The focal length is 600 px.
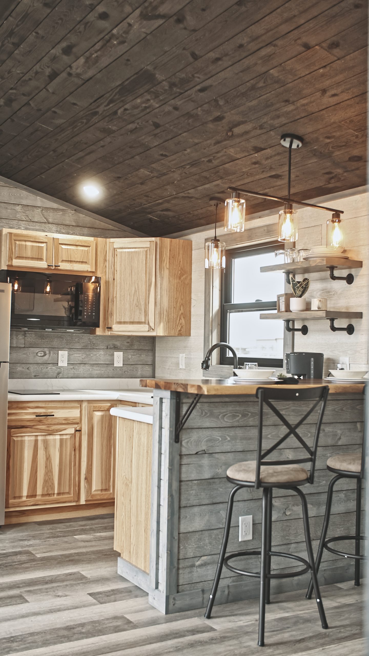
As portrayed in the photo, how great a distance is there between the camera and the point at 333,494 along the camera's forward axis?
309 cm

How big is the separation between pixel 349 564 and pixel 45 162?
3.23 metres

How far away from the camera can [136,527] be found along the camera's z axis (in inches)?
117

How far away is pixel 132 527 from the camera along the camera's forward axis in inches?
118

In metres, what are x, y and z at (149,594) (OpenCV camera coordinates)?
(-0.16, 1.22, 2.74)

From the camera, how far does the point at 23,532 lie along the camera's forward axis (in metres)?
3.93

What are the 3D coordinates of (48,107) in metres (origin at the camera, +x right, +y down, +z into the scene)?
(-0.79, -1.28, 3.47)

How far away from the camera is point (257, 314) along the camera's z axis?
4.39 meters

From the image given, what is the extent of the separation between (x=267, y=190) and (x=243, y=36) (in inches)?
55.9

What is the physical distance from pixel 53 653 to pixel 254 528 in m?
1.07

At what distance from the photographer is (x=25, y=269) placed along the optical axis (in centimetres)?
454

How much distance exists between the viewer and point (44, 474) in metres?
4.19

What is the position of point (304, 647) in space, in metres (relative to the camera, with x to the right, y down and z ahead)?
(0.46, 1.23, 2.32)

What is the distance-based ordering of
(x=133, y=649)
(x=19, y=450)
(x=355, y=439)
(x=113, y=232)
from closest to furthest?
(x=133, y=649) → (x=355, y=439) → (x=19, y=450) → (x=113, y=232)

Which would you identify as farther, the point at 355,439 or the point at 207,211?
the point at 207,211

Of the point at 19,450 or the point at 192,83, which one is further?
the point at 19,450

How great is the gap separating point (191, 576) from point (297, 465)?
746 mm

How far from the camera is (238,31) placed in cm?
243

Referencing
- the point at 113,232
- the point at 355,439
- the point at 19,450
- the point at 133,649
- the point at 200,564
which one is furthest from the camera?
the point at 113,232

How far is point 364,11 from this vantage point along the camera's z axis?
2.16 metres

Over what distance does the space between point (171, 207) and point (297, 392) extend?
250 centimetres

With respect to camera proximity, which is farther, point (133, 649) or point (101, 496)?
point (101, 496)

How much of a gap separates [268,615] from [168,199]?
283 centimetres
